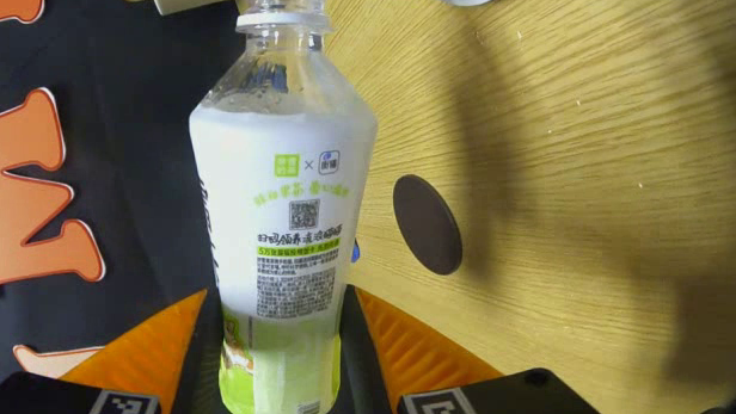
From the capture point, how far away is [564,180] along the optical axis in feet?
0.468

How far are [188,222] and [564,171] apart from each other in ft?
1.726

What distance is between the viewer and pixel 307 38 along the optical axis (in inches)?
3.62

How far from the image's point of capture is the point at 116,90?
18.35 inches

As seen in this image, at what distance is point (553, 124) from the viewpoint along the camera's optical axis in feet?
0.446

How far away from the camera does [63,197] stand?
1.429ft

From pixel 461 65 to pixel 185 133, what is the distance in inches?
19.04

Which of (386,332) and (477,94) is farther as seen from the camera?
(477,94)

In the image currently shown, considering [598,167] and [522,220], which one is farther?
[522,220]

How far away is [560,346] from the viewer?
17.2 centimetres

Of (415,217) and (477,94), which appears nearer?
(477,94)

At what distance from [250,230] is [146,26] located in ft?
2.011

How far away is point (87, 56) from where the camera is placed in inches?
17.25

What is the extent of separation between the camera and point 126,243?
1.599 ft

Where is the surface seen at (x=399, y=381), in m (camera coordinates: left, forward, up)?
(-0.011, 0.093, -0.053)

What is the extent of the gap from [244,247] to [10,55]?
0.660 metres

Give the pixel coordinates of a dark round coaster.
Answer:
(425, 224)

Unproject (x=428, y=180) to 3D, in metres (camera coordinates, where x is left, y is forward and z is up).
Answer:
(-0.041, 0.254, 0.019)
